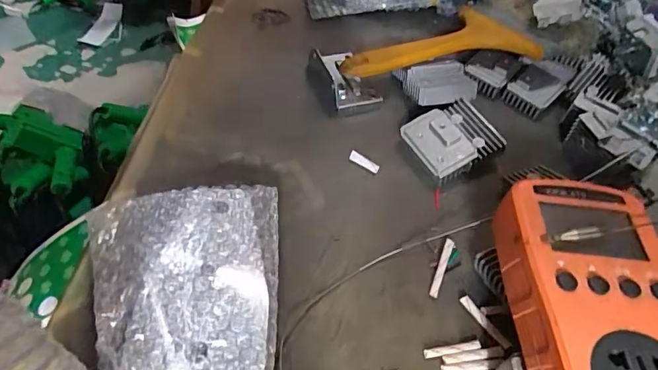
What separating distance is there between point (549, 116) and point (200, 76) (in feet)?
0.869

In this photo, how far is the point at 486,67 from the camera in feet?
1.244

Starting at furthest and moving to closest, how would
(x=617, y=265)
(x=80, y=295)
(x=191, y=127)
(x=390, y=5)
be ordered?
(x=390, y=5)
(x=191, y=127)
(x=80, y=295)
(x=617, y=265)

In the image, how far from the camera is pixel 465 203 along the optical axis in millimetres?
310

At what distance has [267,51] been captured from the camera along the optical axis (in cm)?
37.8

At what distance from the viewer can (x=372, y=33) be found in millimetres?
420

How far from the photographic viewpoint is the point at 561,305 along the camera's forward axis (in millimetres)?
194

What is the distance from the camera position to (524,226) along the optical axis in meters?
0.221

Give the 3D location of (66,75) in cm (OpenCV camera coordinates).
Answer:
(-73.8, -30.7, 136.2)

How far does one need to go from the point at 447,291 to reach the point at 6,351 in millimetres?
204

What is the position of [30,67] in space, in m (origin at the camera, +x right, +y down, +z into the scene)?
(-0.839, -0.332, 1.363)

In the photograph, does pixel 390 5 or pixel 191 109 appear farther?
pixel 390 5

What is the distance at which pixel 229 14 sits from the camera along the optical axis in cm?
40.3

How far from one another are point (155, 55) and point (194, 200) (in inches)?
53.75

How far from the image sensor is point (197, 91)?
33.3 cm

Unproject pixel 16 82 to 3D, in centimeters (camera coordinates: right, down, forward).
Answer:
(-86.3, -28.4, 134.1)

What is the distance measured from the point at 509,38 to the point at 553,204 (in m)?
0.184

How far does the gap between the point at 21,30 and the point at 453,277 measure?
1.598 m

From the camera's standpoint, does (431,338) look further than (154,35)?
No

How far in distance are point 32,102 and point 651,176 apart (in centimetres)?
107.4

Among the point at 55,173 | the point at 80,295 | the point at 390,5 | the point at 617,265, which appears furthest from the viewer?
the point at 55,173

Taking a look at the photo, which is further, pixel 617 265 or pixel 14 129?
pixel 14 129

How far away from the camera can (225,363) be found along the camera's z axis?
20.0cm
